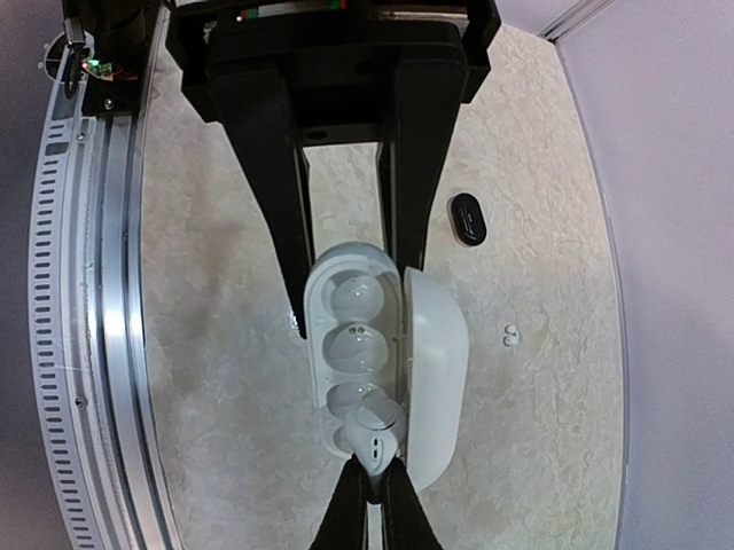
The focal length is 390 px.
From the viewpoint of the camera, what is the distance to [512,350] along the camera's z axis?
0.49 meters

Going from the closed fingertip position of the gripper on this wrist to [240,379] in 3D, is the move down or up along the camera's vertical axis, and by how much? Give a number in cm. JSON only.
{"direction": "down", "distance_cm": 5.2}

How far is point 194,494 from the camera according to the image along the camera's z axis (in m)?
0.32

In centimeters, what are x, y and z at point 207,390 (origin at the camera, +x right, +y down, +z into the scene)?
(-15.8, 11.4, 34.8)

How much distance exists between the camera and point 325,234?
0.41m

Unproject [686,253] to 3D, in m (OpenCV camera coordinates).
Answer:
(0.517, -0.032, 0.491)

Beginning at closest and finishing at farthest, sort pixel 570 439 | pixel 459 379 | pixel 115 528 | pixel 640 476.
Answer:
pixel 459 379 → pixel 115 528 → pixel 570 439 → pixel 640 476

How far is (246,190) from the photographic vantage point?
15.35 inches

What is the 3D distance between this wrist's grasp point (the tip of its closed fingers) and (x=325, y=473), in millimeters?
330

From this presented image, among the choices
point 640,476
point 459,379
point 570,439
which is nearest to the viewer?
point 459,379

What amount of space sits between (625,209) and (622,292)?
0.15 meters

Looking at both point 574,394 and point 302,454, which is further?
point 574,394

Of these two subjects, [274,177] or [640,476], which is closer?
[274,177]

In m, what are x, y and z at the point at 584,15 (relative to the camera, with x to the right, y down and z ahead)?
(0.434, -0.521, 0.586)

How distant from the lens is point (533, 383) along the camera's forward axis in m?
0.49

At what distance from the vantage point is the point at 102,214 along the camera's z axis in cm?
33.0

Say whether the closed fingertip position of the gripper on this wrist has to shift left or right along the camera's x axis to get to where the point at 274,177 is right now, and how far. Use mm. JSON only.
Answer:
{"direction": "left", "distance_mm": 26}

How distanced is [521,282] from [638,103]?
0.42 meters

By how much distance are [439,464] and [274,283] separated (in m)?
0.32

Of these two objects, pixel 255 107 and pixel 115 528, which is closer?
pixel 255 107

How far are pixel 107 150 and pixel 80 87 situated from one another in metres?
0.10

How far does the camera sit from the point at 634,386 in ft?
1.93

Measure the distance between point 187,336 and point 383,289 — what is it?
1.044ft

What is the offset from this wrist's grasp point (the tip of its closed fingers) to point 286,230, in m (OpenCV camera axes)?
(-0.023, -0.064, 0.009)

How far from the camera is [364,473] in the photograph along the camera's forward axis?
0.273 ft

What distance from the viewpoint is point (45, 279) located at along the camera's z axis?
11.71 inches

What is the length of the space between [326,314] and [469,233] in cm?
39.9
